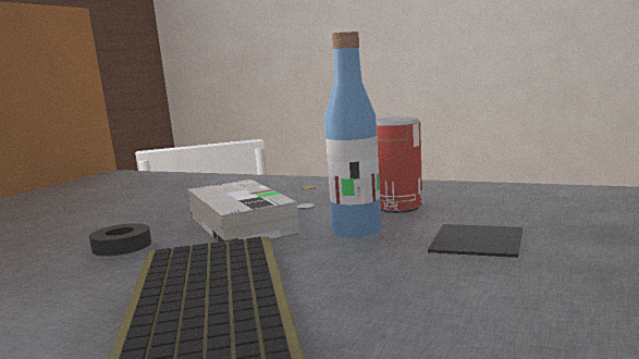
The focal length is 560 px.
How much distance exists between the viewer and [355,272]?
545 millimetres

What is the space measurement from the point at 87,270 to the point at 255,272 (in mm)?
209

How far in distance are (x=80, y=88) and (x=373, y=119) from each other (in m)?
0.749

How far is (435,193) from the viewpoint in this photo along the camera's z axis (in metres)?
0.834

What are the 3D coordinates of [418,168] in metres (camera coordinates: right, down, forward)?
(0.132, -0.016, 0.737)

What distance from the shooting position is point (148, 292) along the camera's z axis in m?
0.496

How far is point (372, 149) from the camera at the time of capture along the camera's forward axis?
2.104ft

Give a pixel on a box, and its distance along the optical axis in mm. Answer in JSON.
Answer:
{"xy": [243, 211], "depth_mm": 651}

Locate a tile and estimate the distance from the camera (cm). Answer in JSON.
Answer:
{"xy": [477, 240], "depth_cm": 59.5}

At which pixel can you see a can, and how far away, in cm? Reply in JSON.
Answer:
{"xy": [400, 163], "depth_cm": 72.4}

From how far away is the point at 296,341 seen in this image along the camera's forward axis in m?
0.390

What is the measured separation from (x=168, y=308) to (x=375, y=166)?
291 millimetres

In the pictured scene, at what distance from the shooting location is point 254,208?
2.162ft

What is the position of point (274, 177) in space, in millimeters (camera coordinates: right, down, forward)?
(-80, -3, 1032)

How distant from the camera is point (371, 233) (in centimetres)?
65.6

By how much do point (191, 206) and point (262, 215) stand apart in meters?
0.167

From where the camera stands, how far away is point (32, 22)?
1.070 meters
